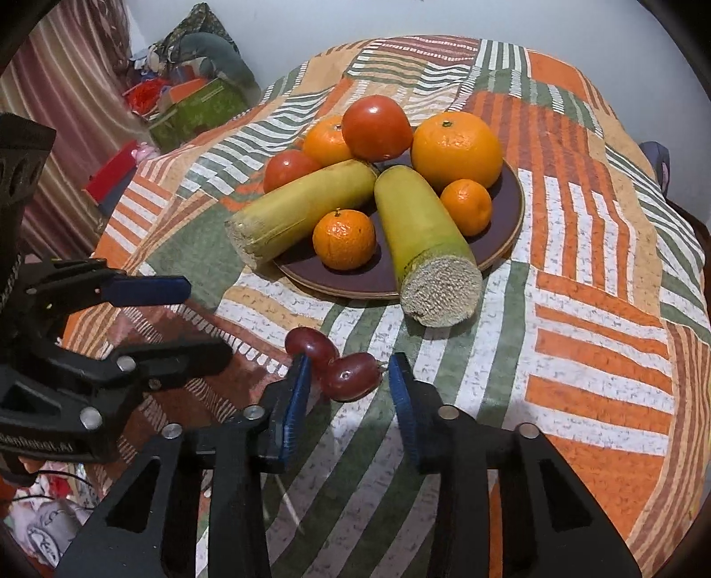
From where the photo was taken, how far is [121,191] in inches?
27.37

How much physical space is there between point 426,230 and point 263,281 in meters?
0.110

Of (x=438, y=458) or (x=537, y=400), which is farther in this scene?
(x=537, y=400)

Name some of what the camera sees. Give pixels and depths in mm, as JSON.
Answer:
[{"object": "dark round plate", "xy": [513, 209], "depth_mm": 146}]

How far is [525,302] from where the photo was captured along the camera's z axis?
0.127 metres

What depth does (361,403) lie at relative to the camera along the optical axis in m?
0.119

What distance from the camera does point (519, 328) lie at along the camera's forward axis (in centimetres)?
11.5

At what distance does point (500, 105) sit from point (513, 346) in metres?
0.311

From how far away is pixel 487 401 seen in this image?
102mm

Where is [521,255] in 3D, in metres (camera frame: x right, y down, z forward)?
(0.104, -0.023, 0.140)

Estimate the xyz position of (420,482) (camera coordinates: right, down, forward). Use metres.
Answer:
(0.030, 0.077, 0.092)

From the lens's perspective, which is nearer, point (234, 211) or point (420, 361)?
point (420, 361)

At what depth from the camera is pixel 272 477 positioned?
0.099 metres

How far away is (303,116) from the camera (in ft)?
1.160

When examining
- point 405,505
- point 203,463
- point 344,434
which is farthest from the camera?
point 344,434

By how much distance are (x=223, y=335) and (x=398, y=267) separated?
0.375 ft

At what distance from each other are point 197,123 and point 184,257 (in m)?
1.332

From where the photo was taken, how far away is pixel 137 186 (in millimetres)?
290
